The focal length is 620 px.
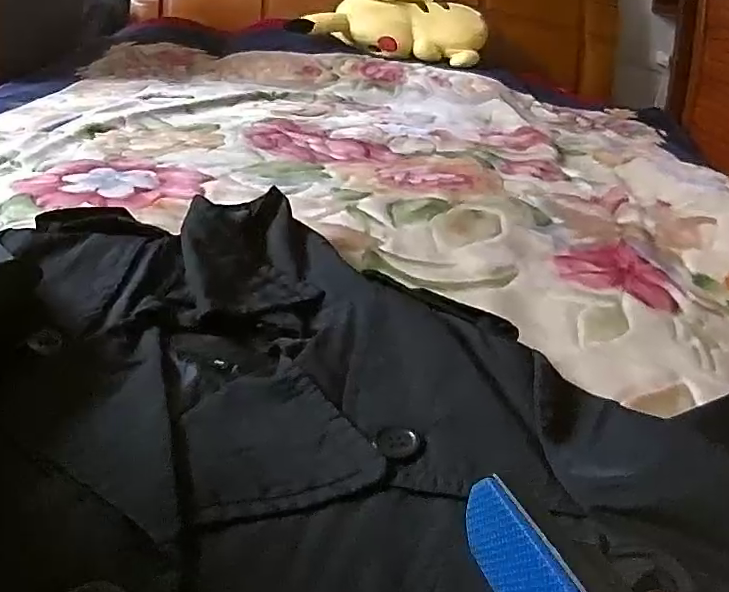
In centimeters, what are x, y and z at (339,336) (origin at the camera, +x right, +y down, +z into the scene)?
(-1.4, 2.3, 36.4)

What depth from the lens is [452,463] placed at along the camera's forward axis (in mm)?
279

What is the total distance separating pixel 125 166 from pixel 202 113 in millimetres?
316

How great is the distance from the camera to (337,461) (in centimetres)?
27.4

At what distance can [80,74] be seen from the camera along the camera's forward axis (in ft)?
3.74

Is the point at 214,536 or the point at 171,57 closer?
the point at 214,536

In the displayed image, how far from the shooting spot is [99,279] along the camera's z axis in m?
0.38

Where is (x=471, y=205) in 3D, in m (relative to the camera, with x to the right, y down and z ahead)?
(0.117, -0.095, 0.665)

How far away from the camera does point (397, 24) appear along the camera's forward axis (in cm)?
136.8

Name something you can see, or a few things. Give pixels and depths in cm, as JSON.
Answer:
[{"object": "floral bedspread", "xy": [463, 178], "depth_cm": 76.7}]

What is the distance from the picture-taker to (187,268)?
0.40 m

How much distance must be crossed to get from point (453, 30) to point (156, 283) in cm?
120.6

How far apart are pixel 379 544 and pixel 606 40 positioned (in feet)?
5.31

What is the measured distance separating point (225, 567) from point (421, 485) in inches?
3.64

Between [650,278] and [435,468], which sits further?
[650,278]

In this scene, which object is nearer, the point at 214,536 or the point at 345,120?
the point at 214,536

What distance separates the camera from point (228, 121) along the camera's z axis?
0.89 m

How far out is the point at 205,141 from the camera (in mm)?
775
